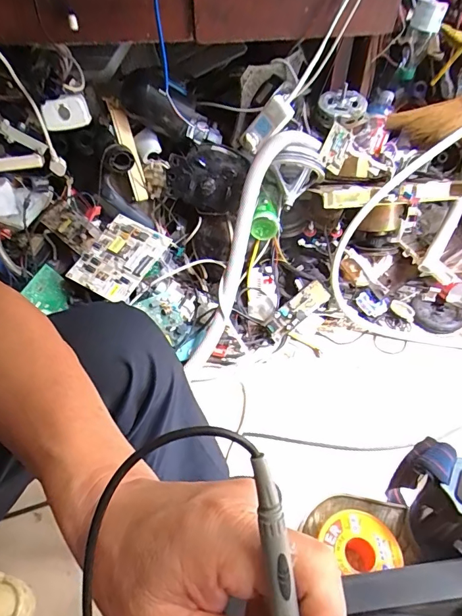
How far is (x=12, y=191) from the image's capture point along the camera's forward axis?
86.6 centimetres

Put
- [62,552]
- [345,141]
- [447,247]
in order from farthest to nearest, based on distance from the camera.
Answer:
[447,247], [345,141], [62,552]

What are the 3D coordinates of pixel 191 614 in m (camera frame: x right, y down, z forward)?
(-0.016, 0.123, 0.165)

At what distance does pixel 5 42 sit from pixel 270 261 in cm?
72.4

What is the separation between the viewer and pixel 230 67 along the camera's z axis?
96.5cm

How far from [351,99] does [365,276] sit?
1.382 feet

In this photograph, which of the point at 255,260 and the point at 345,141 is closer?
the point at 345,141

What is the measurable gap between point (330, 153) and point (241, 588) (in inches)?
36.31

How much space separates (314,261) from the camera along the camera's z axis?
105.6 centimetres

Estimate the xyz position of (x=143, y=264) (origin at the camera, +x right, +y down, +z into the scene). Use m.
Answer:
(-0.191, -0.094, 0.895)

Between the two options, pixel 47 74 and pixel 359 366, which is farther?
pixel 359 366

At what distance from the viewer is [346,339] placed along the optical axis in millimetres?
1038

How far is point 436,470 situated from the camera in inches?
9.99

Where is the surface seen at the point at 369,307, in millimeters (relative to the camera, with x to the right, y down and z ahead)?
(358, -3, 1056)

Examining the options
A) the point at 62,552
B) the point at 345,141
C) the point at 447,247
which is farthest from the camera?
the point at 447,247

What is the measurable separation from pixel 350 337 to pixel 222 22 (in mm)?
749

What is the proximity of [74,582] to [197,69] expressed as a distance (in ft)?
3.684

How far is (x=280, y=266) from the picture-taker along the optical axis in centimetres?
107.1

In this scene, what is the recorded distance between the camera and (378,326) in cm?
104.4

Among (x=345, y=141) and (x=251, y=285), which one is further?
(x=251, y=285)

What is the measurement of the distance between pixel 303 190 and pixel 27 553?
3.004 ft

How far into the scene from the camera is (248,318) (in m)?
1.011

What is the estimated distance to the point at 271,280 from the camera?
1053 mm
